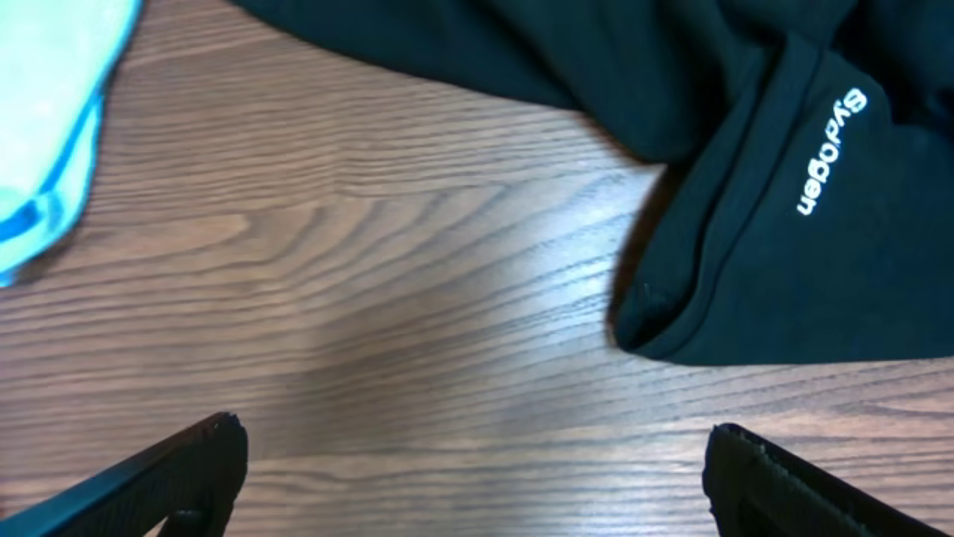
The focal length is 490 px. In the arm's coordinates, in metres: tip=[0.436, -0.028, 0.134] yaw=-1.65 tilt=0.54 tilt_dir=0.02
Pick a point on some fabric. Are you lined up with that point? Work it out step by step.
Fabric: pixel (64, 36)
Going straight down, the gripper lands at: (494, 364)
Offset right in the picture: about -0.222 m
Offset up in the picture: about 0.165 m
Picture right, in the arm's axes = (cos(yaw), sin(yaw)) = (cos(-1.65), sin(-1.65)) = (-0.079, -0.997)
Picture up, in the arm's axes = (-sin(yaw), cos(yaw)) = (0.997, -0.079)
Move = offset right * picture right + offset up * picture up = -0.222 * (-0.079, -0.997) + 0.165 * (0.997, -0.079) = (0.182, 0.208) m
Goal = tip + move = (0.436, -0.028) + (0.182, 0.208) = (0.618, 0.180) m
Distance to move = sqrt(0.182^2 + 0.208^2) = 0.276 m
Lined up (within 0.02 m)? 0.276 >= 0.02, so no
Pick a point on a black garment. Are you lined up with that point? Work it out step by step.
Black garment: pixel (786, 94)
Going straight down, the gripper lands at: (494, 364)
Offset right in the picture: about 0.115 m
Offset up in the picture: about 0.110 m
Picture right, in the arm's axes = (cos(yaw), sin(yaw)) = (cos(-1.65), sin(-1.65)) = (-0.079, -0.997)
Picture up, in the arm's axes = (-sin(yaw), cos(yaw)) = (0.997, -0.079)
Move = offset right * picture right + offset up * picture up = 0.115 * (-0.079, -0.997) + 0.110 * (0.997, -0.079) = (0.101, -0.123) m
Goal = tip + move = (0.436, -0.028) + (0.101, -0.123) = (0.537, -0.151) m
Distance to move = sqrt(0.101^2 + (-0.123)^2) = 0.159 m
Lined up (within 0.02 m)? 0.159 >= 0.02, so no
